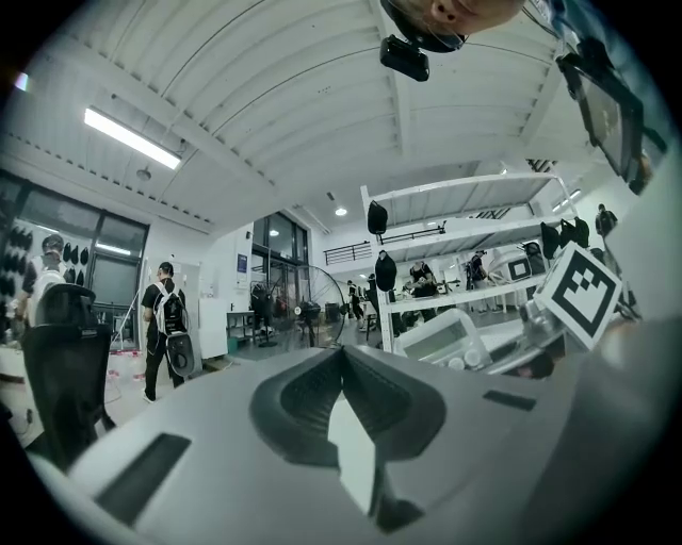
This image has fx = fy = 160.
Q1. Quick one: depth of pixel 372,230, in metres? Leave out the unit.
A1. 1.12

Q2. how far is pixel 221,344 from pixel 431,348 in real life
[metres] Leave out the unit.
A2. 3.30

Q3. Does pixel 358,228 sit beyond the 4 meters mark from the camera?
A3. yes

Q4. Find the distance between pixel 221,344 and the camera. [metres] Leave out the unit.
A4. 2.29

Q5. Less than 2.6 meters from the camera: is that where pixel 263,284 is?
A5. no

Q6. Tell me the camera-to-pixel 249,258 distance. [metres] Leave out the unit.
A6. 3.78

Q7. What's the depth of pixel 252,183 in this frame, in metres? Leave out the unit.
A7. 1.80

